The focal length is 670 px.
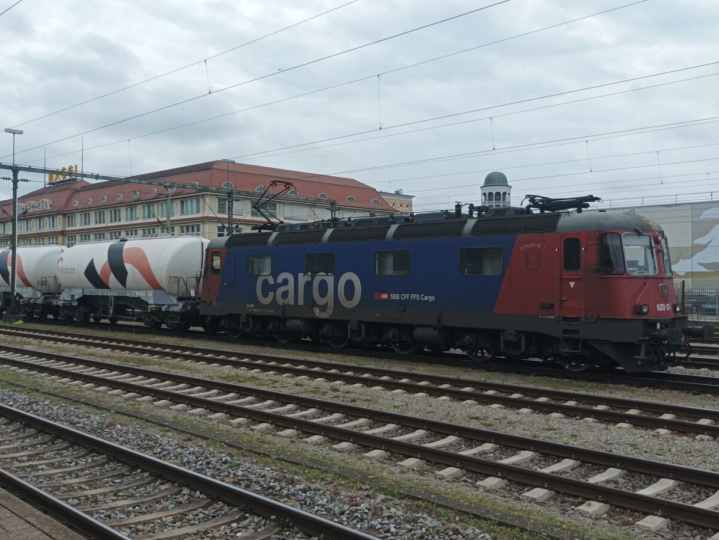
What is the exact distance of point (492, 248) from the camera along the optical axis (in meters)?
15.7

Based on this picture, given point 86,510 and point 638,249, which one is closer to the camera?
point 86,510

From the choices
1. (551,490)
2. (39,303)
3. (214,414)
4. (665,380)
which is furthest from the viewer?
(39,303)

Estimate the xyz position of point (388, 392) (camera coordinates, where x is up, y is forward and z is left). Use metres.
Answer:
(-2.37, 12.83, -0.57)

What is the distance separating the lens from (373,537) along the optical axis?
550 centimetres

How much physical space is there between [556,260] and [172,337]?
15.3 meters

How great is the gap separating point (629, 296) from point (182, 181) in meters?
65.5

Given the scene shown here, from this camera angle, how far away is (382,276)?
1798 centimetres

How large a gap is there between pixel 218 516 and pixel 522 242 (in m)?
10.4

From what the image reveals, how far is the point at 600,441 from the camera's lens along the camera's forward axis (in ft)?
30.3

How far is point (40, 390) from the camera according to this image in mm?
13214

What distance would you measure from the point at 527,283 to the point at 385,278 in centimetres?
430

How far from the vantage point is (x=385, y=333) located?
18547mm

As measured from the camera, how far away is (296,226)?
21.1 meters

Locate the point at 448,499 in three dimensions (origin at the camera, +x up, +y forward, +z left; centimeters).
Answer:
(-234, 679, -91)

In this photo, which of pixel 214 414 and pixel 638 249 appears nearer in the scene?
pixel 214 414

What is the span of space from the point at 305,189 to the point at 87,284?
170 ft

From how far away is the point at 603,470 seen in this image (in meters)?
7.85

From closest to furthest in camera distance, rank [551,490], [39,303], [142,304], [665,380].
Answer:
[551,490]
[665,380]
[142,304]
[39,303]

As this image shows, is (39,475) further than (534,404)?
No

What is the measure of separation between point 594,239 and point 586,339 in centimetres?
209

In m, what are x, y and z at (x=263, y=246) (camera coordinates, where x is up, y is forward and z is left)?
(0.76, 21.31, 3.06)

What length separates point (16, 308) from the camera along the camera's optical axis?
3187 cm
